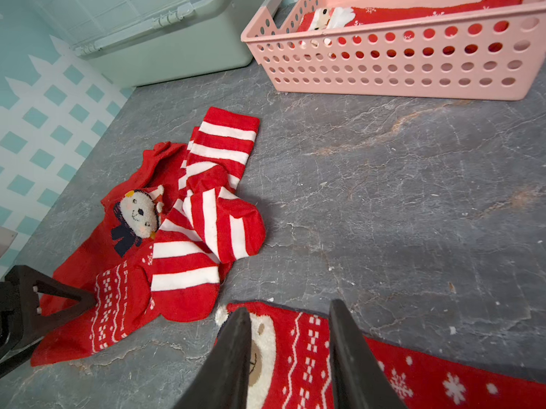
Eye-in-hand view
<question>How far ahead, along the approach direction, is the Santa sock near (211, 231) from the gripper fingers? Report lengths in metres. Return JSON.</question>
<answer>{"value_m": 0.141}</answer>
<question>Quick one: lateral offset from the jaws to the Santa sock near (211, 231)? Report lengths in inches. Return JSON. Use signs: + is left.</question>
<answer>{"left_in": 3.0}</answer>
